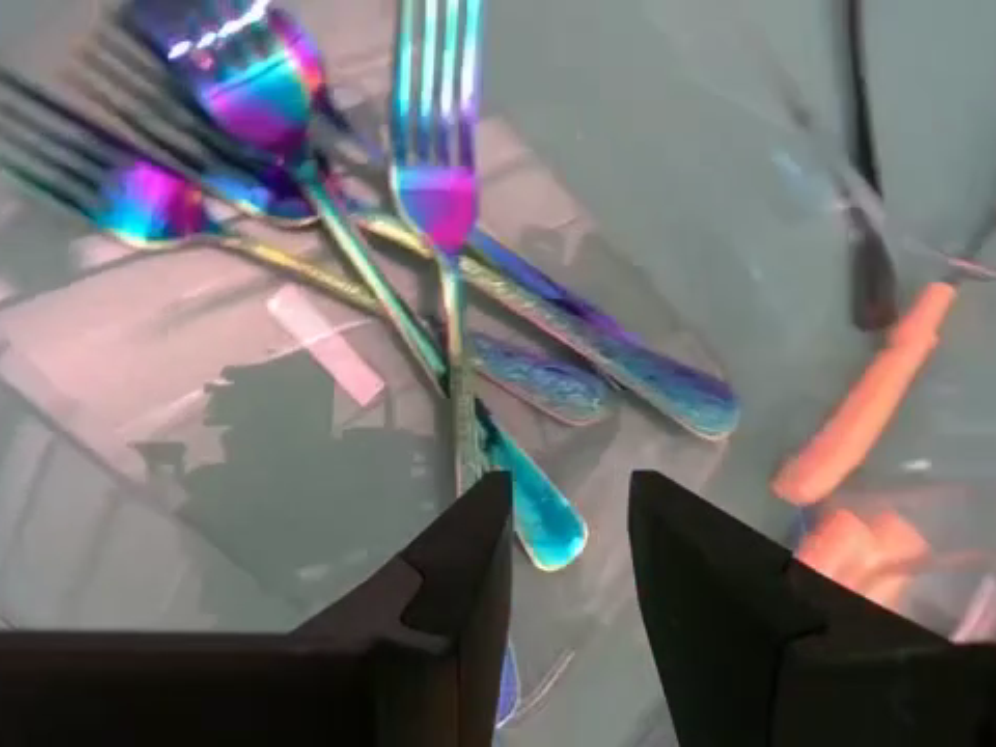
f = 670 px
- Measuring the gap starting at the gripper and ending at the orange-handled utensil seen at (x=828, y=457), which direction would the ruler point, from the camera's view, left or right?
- right
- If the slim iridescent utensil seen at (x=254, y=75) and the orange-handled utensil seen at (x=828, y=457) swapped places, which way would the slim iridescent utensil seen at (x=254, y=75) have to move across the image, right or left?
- right
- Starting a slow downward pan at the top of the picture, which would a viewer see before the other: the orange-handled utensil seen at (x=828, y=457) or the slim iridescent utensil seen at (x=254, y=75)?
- the slim iridescent utensil
